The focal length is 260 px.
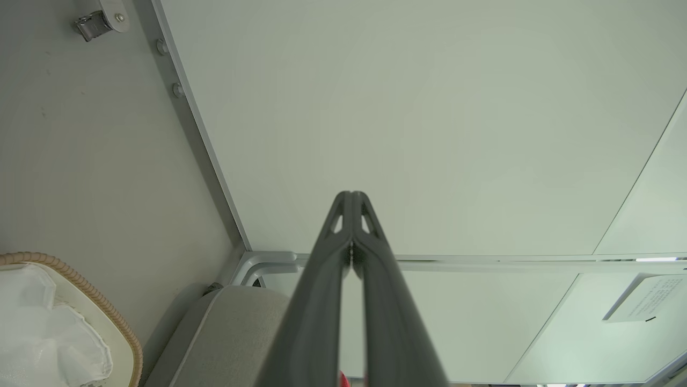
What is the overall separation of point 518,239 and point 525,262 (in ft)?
0.21

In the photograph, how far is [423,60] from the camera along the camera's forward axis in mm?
357

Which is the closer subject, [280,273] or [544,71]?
[544,71]

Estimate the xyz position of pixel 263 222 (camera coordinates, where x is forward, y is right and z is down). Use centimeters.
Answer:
(56.2, -17.3, 8.0)

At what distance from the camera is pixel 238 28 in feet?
1.19

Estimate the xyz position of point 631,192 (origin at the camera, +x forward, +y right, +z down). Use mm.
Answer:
(417, 481, 14)

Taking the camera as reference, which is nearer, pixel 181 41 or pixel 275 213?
pixel 181 41

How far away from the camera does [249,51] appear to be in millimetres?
379

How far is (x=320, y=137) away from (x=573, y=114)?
0.38m

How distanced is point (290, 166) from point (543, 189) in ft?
1.43

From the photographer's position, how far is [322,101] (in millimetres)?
405

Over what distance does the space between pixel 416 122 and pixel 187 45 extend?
0.36 meters

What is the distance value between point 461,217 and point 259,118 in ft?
1.31

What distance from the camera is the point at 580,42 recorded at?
12.59 inches

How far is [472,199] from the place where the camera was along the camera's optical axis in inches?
18.20

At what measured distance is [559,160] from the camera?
405 millimetres

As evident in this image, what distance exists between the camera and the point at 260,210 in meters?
0.55

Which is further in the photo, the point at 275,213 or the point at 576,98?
the point at 275,213

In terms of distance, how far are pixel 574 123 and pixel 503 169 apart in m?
0.11

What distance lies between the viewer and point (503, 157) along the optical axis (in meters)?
0.41

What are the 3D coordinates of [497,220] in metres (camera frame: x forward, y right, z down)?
(0.479, 0.281, 0.065)
